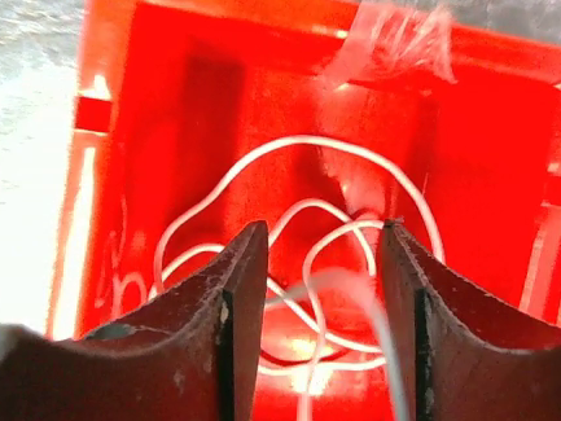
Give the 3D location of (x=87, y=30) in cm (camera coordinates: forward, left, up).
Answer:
(10.6, 4.0, 3.7)

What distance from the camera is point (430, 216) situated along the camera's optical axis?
187mm

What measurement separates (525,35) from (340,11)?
4.70 inches

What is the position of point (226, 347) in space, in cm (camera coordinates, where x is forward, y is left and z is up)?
(9.8, 1.0, -2.6)

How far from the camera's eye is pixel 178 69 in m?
0.154

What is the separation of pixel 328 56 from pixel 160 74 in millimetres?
45

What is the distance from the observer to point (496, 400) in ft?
0.181

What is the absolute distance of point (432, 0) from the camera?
18.4 centimetres

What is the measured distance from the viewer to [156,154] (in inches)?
5.84

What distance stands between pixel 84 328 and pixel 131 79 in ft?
0.184

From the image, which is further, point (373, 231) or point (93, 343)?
point (373, 231)

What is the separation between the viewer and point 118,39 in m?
0.107

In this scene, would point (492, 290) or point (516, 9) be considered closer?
point (492, 290)

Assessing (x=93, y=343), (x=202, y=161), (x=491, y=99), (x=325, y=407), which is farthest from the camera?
(x=325, y=407)

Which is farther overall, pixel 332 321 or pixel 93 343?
pixel 332 321

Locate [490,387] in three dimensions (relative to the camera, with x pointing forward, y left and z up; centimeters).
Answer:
(5.7, -2.4, -2.0)

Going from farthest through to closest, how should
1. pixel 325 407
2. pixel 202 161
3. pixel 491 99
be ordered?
pixel 325 407 > pixel 202 161 > pixel 491 99

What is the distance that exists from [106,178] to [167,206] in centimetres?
7.2

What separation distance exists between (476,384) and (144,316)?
53mm

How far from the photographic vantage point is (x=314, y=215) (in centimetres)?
19.4

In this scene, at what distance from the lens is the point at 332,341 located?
20.3 centimetres

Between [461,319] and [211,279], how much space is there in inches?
1.96

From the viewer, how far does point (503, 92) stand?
0.122m
